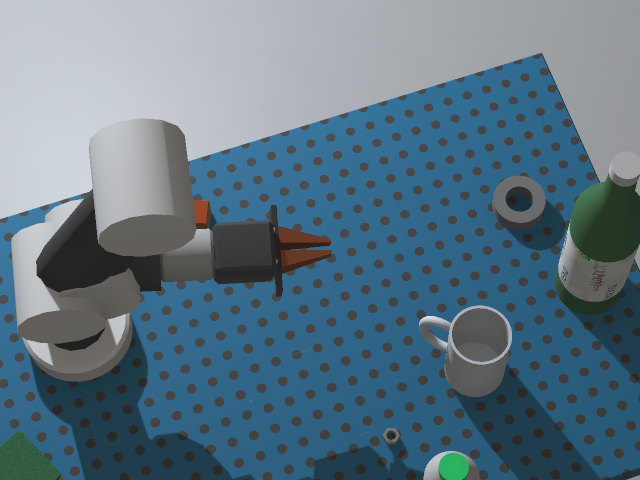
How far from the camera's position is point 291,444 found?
181.6cm

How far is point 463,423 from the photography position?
1.82 meters

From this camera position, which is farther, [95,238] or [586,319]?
[586,319]

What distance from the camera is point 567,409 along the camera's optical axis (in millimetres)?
1825

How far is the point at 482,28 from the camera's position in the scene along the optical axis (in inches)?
115.71

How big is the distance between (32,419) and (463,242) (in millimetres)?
524

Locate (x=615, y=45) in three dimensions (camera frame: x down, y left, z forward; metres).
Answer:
(-0.341, -0.518, 2.919)

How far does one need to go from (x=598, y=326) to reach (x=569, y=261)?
0.386 ft

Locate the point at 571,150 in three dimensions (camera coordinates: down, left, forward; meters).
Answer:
(-0.105, -0.295, 1.953)

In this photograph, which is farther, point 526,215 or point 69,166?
point 69,166

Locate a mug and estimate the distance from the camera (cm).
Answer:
(475, 343), 185.4 cm

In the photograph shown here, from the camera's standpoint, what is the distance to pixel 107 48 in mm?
2940

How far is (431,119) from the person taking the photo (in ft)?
6.48

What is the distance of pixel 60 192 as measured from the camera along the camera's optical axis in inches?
111.35

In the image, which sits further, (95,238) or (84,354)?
(84,354)

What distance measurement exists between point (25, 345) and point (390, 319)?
406 mm

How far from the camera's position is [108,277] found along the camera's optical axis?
1.68 m

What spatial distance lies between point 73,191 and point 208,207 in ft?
3.19

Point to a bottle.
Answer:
(601,240)
